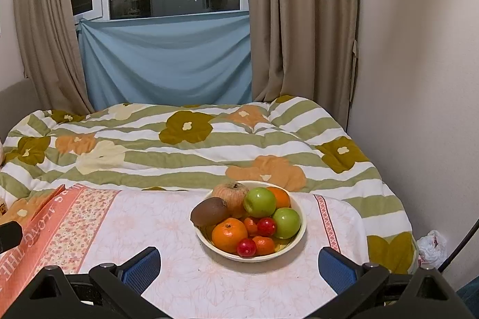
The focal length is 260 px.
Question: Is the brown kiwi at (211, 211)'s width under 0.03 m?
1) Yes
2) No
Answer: 2

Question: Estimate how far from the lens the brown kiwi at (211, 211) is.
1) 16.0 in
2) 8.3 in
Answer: 1

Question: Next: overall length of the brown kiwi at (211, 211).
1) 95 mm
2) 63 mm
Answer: 2

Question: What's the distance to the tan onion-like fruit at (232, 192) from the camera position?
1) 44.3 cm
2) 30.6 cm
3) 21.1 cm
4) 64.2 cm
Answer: 1

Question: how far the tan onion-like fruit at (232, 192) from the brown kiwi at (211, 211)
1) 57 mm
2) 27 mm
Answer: 1

